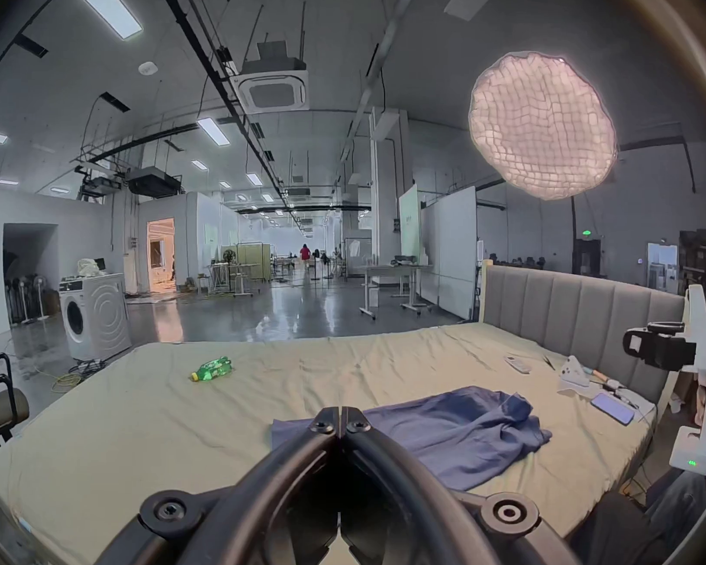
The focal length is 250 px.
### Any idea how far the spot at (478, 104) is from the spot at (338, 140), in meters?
Around 7.31 m.

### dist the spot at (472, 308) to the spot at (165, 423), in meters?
Around 3.26 m.

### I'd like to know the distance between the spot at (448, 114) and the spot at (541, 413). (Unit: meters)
Around 7.89 m.

